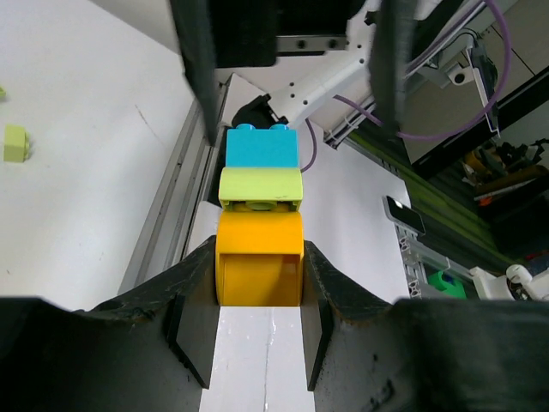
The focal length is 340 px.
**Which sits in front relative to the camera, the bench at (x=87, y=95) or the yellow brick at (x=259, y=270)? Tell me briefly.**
The yellow brick, I think.

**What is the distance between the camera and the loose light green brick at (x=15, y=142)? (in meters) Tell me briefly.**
The camera is 0.389 meters from the loose light green brick at (x=15, y=142).

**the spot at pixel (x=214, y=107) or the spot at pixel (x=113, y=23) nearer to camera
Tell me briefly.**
It's the spot at pixel (x=214, y=107).

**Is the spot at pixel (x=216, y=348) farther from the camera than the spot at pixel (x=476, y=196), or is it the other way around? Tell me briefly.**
I'd go with the spot at pixel (x=476, y=196).

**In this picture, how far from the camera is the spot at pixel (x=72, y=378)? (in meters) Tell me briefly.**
Looks like 0.045 meters.

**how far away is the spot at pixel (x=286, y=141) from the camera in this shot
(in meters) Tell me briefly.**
It's roughly 0.146 meters from the lens.

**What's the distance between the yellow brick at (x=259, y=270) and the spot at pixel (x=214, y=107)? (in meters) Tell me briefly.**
Looks like 0.082 meters.

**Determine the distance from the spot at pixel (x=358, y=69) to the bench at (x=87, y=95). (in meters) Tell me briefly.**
Estimated: 0.420 meters.

